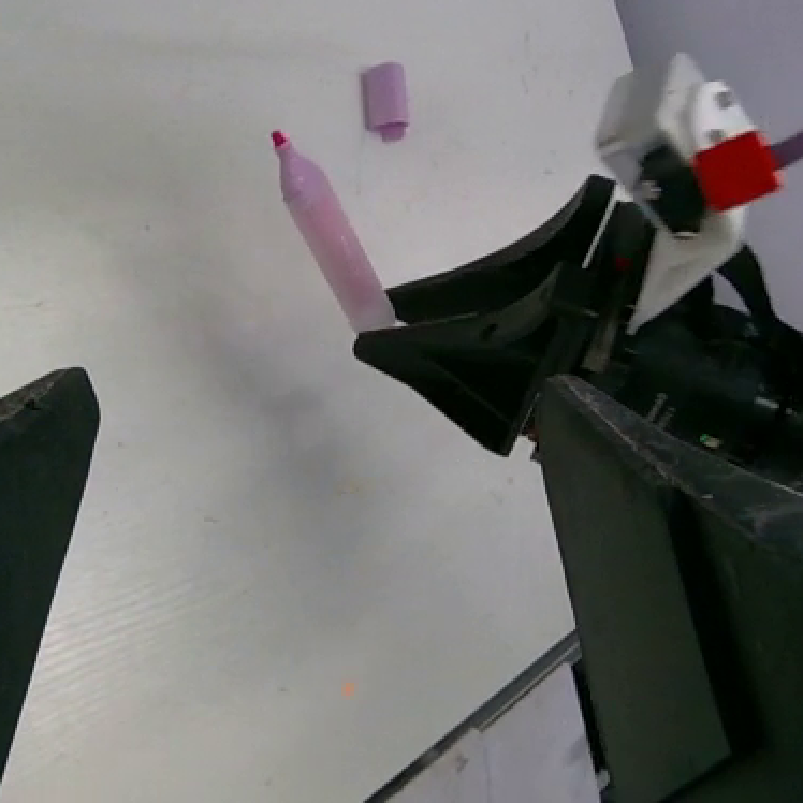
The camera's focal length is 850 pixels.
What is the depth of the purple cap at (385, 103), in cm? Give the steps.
True span ~ 4.4 cm
Endpoints: (382, 65), (389, 140)
Span in pixels = sqrt((389 - 382)**2 + (140 - 65)**2) = 75 px
Depth = focal length * true span / span in pixels = 850 * 4.4 / 75 = 49.9 cm
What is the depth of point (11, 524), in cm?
11.6
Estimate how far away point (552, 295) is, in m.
0.288
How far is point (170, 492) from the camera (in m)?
0.371
